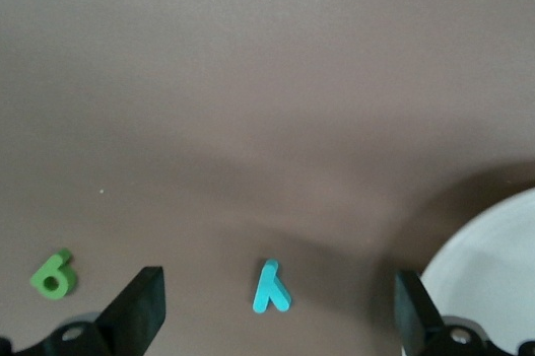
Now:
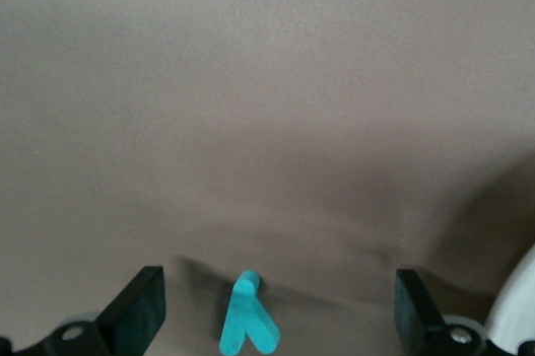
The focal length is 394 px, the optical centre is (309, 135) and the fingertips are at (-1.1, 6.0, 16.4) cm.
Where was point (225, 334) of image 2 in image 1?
[257, 298]
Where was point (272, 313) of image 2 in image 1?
[286, 285]
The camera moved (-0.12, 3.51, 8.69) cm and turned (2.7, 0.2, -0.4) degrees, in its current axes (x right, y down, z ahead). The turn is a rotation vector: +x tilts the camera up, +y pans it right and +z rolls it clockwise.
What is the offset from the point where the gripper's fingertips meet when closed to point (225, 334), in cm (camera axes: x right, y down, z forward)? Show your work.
Match in image 1: (257, 298)
Lens distortion: small
With the camera's turn undone = (257, 298) rotated by (-2.7, -0.2, 0.4) degrees = (253, 320)
Shift in x = 253 - 225 = 28 px
Pixels from centre = 253 - 309 = -56 px
Depth = (focal length * move right - pixels from centre * move ahead) / shift = (394 * (-0.12) - (-56) * 8.69) / 28 = (-47.28 - (-486.64)) / 28 = 439.36 / 28 = 15.7 cm
Right of the camera = (x - centre x) * depth / focal length = (225 - 309) * 15.7 / 394 = -3.3 cm
Down from the camera = (y - centre y) * depth / focal length = (334 - 135) * 15.7 / 394 = 7.9 cm
Offset = (right, down, depth) - fingertips = (-3.3, 7.9, 15.7) - (-1.1, 6.0, 16.4) = (-2.2, 1.9, -0.7) cm
Between the fingers? no
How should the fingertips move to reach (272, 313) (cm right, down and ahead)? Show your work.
Match in image 1: (286, 285)
Lens distortion: small
With the camera's turn undone = (286, 285) rotated by (-2.7, -0.2, 0.4) degrees = (283, 307)
Shift in x = 283 - 272 = 11 px
Pixels from centre = 283 - 309 = -26 px
Depth = (focal length * move right - pixels from centre * move ahead) / shift = (394 * (-0.12) - (-26) * 8.69) / 11 = (-47.28 - (-225.94)) / 11 = 178.66 / 11 = 16.2 cm
Right of the camera = (x - centre x) * depth / focal length = (272 - 309) * 16.2 / 394 = -1.5 cm
Down from the camera = (y - centre y) * depth / focal length = (313 - 135) * 16.2 / 394 = 7.3 cm
Offset = (right, down, depth) - fingertips = (-1.5, 7.3, 16.2) - (-1.1, 6.0, 16.4) = (-0.4, 1.3, -0.2) cm
Between the fingers? maybe
